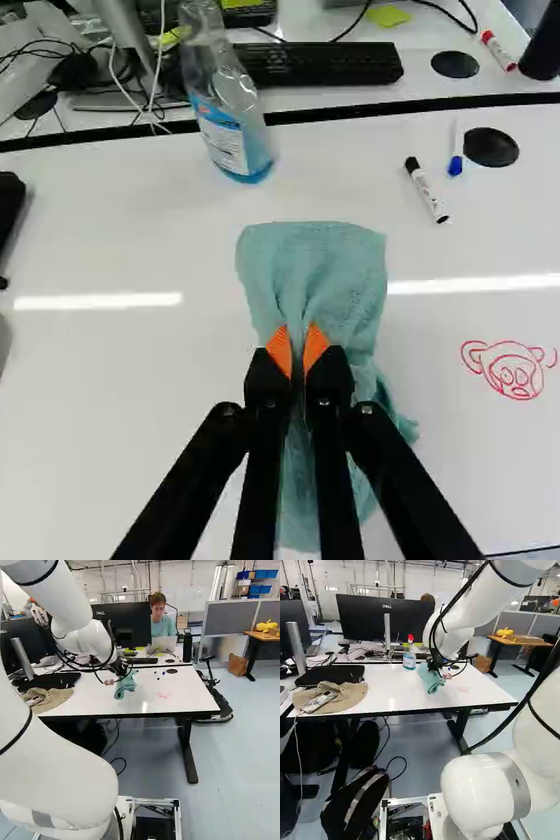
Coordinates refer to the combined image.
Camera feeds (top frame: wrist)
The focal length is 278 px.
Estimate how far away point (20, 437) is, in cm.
30.2
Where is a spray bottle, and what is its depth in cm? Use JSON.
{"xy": [228, 135], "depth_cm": 36.2}
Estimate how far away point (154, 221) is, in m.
0.412
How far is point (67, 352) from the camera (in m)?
0.339
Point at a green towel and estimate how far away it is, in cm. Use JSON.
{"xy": [314, 274], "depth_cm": 15.5}
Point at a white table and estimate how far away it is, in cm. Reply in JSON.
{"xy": [122, 397], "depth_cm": 31.4}
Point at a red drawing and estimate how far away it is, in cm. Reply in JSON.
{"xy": [512, 370], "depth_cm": 30.6}
